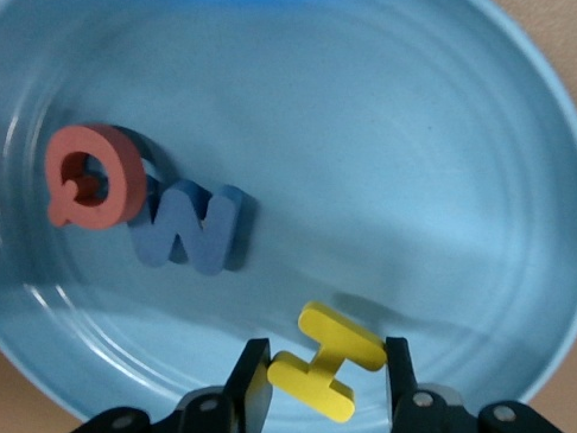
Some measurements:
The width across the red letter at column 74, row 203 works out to 3.1 centimeters.
